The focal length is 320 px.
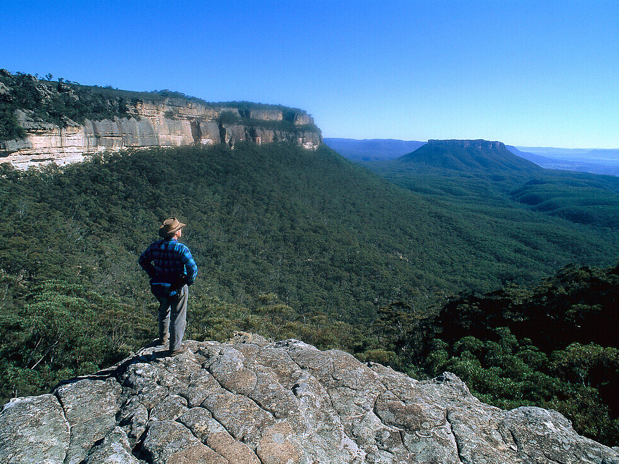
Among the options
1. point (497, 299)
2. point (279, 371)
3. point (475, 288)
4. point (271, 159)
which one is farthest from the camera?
point (271, 159)

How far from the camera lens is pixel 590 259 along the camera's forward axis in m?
56.3

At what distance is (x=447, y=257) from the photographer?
52774 millimetres

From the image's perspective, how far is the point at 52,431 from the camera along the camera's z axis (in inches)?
164

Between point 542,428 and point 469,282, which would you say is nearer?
point 542,428

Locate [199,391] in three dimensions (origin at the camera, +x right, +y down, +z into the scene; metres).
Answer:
(-1.74, 2.52, 5.04)

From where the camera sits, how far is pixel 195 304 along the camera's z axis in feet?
69.5

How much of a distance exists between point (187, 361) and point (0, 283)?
59.9 feet

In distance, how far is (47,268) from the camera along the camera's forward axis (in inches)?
796

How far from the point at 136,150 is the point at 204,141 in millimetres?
14763

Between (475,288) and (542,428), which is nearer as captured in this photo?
(542,428)

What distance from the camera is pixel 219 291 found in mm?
31140

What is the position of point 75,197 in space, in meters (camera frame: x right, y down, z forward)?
(-23.10, -3.44, 31.79)

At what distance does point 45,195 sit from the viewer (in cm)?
2941

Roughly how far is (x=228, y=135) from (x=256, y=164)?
24.9 feet

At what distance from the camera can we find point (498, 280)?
156 feet

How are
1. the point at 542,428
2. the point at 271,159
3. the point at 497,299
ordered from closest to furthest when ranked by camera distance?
the point at 542,428
the point at 497,299
the point at 271,159

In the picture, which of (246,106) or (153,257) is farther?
(246,106)

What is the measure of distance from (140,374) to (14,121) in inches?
1403

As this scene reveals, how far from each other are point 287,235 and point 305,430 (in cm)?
4335

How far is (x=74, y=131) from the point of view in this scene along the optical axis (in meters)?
35.1

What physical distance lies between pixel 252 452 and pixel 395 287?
38.6 metres

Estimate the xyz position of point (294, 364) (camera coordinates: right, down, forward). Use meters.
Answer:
(-0.30, 2.67, 6.36)
